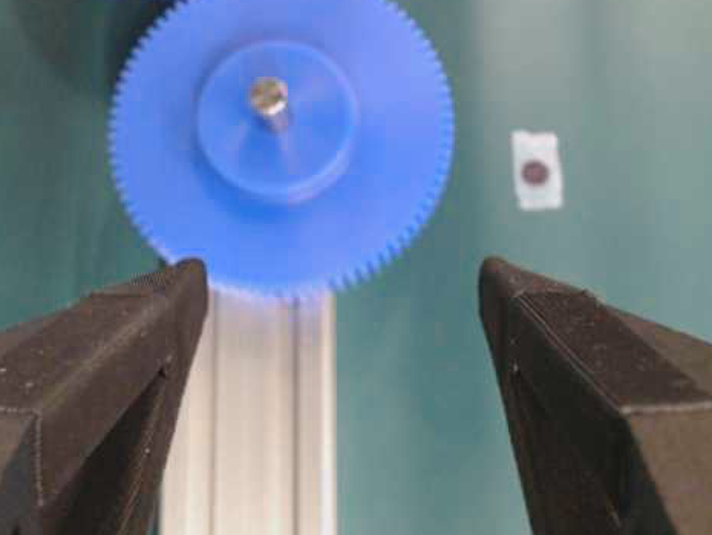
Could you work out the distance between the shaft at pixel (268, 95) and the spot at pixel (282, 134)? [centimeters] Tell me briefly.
About 1.7 centimetres apart.

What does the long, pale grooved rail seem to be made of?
Metal, probably aluminium

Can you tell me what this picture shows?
Two dark gripper fingers are open over a green surface, with a large blue gear on a metal pin above a pale grooved rail and a small white patch with a dark dot to the right.

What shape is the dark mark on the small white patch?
Round, like a dot

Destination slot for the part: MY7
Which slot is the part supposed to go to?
The part should go to slot MY7.

